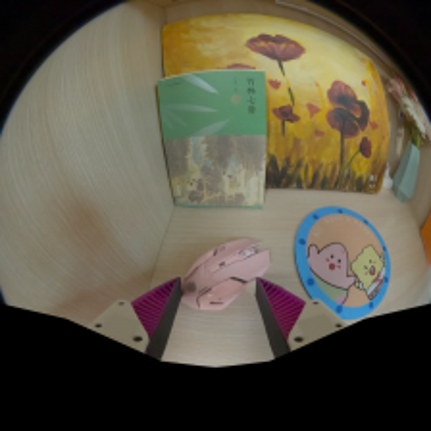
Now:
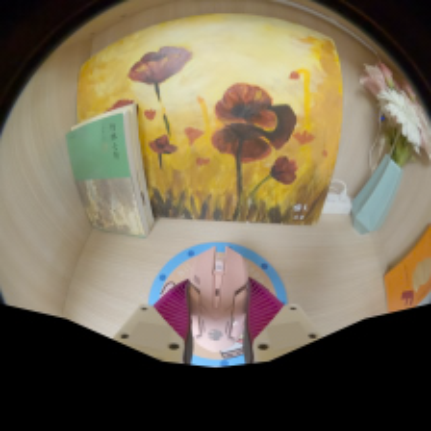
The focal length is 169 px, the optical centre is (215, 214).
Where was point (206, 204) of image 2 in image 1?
[318, 173]
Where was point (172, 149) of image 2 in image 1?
[295, 118]
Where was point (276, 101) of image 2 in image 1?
[358, 97]
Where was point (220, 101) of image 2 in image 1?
[329, 89]
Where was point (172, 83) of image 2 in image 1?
[293, 65]
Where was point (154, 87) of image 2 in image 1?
[278, 63]
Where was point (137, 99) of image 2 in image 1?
[260, 67]
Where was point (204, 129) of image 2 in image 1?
[321, 108]
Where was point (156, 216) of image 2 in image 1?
[267, 186]
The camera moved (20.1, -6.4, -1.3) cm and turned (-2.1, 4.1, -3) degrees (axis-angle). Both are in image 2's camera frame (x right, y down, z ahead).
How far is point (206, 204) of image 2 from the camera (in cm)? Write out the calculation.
Match in image 1: (318, 173)
Lens distortion: too large to triangulate
Depth by eye: about 30.6 cm
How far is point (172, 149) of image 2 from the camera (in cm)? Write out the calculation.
Match in image 1: (295, 118)
Lens distortion: too large to triangulate
Depth by eye: about 25.0 cm
